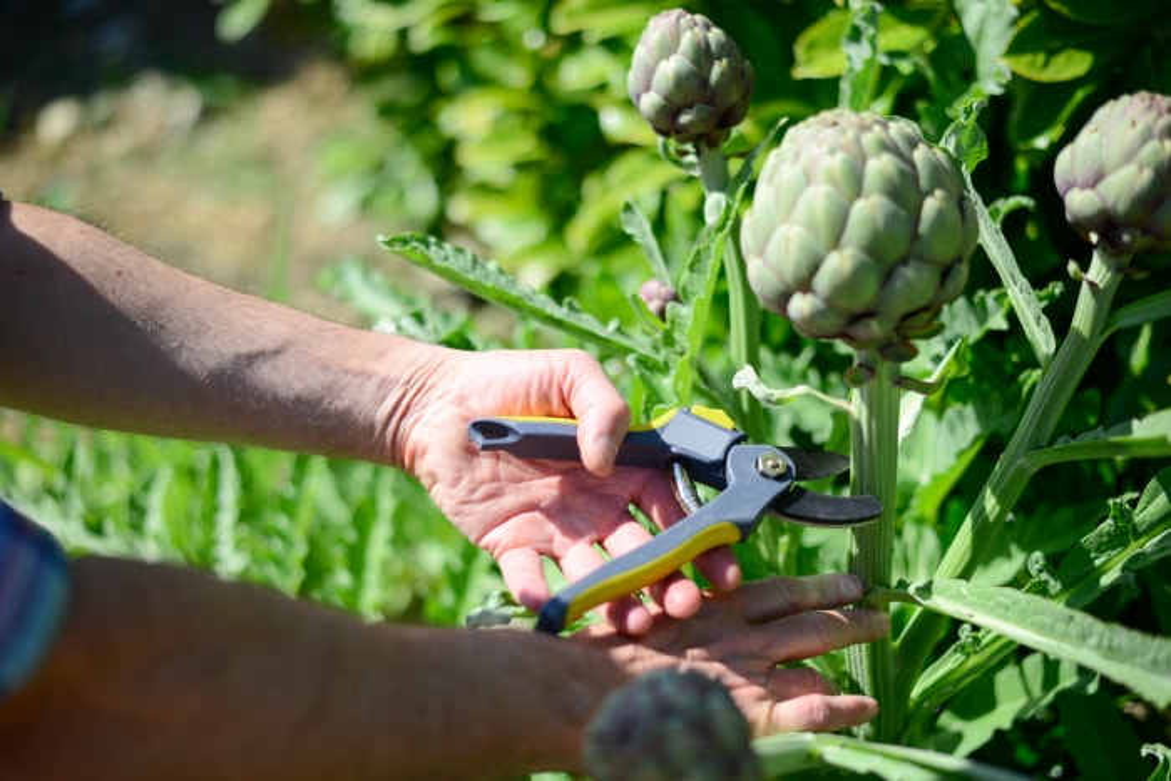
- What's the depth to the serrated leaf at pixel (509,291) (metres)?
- Approximately 1.067 metres
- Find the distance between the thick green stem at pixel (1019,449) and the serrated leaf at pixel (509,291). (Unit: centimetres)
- Approximately 28.8 centimetres
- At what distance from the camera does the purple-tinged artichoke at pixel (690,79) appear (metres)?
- Approximately 1.010 metres
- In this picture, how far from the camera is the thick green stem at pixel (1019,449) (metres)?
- Approximately 0.936 metres
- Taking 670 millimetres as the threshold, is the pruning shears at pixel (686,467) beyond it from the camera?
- Yes
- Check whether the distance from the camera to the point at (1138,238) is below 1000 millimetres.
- Yes
